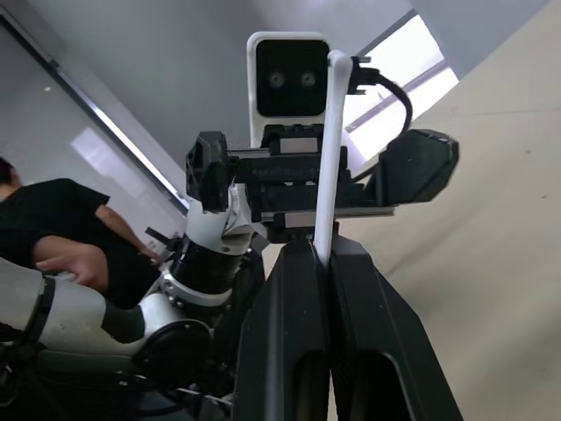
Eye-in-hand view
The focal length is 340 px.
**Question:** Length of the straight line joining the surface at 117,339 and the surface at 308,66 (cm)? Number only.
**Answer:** 25.4

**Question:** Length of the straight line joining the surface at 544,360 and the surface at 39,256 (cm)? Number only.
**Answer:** 111.7

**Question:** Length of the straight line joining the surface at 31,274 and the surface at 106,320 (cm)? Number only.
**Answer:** 6.6

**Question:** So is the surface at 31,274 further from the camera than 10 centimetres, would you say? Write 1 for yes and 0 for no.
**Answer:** 1

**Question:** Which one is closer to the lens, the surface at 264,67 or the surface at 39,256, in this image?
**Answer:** surface at 264,67

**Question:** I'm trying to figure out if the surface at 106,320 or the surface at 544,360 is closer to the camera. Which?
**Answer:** surface at 544,360

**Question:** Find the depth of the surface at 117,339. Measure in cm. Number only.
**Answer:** 27.7

